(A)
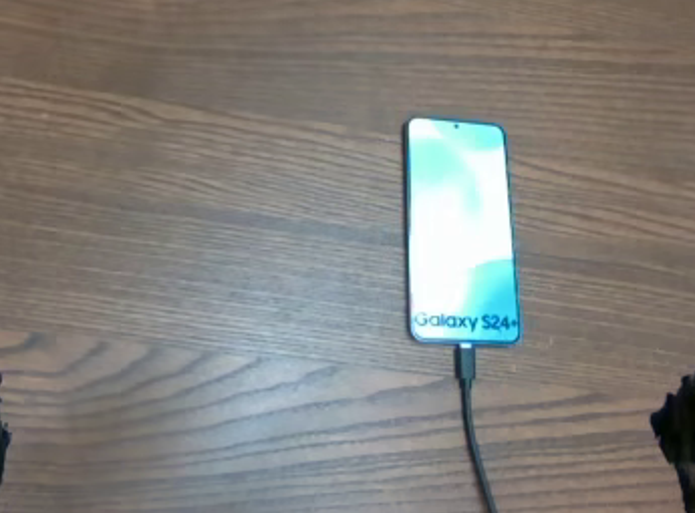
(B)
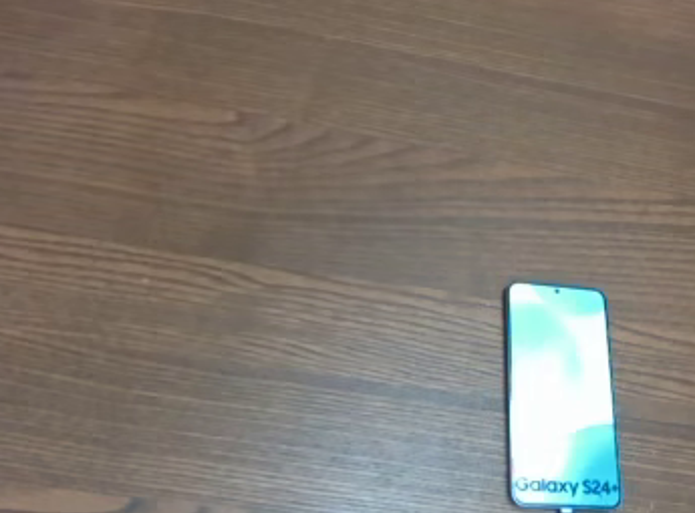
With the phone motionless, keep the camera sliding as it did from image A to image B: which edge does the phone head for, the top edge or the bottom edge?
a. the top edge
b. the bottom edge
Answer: b. the bottom edge
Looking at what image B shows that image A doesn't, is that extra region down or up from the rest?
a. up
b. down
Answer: a. up
